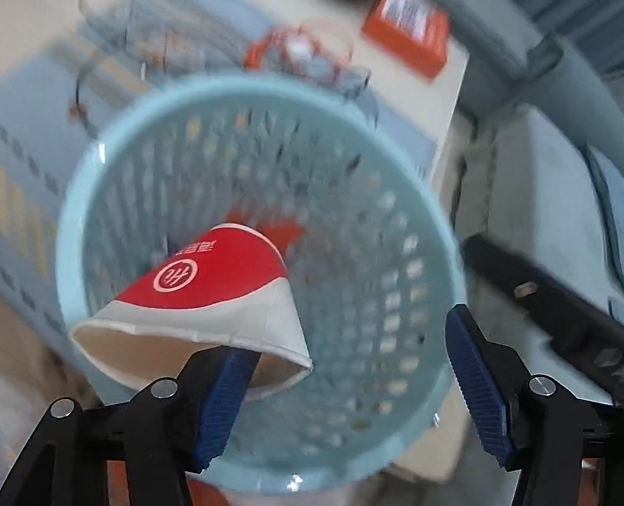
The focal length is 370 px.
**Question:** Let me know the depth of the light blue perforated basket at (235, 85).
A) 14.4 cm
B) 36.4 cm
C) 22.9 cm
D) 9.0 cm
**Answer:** C

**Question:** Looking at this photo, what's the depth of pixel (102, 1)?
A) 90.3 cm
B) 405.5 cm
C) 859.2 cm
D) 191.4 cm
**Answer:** A

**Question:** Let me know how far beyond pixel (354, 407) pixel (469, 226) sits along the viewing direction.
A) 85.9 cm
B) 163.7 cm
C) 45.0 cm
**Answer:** A

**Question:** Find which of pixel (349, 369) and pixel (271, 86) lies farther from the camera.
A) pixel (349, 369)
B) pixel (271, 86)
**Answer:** A

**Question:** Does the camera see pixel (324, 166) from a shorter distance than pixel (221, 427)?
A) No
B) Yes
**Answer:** A

